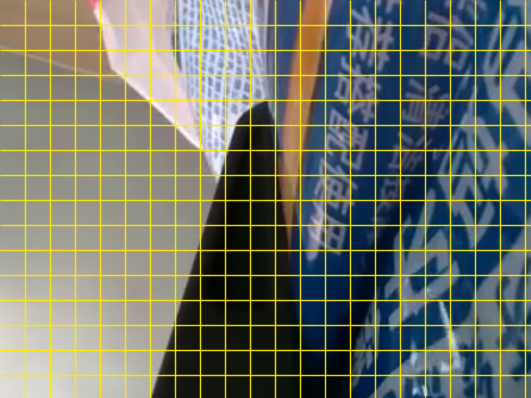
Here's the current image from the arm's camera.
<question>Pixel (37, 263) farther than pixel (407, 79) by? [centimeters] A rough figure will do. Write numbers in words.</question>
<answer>one hundred forty-eight centimetres</answer>
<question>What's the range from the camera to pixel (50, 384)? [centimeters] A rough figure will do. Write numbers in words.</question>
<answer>one hundred sixty-two centimetres</answer>
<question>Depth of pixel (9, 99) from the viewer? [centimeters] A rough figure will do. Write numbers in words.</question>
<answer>one hundred forty-seven centimetres</answer>
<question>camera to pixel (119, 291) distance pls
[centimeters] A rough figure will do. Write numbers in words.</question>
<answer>one hundred forty-five centimetres</answer>
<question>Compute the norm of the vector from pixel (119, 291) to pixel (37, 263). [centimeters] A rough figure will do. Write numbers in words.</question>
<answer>twenty-seven centimetres</answer>
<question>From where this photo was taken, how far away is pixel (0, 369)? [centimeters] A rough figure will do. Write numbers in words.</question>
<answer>one hundred sixty-nine centimetres</answer>
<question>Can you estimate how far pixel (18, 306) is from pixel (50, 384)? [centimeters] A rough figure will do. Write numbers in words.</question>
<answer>twenty-three centimetres</answer>
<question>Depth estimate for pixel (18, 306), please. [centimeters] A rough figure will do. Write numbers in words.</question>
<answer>one hundred sixty-one centimetres</answer>
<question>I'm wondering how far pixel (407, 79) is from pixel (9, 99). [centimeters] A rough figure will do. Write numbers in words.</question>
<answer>one hundred fifty-seven centimetres</answer>
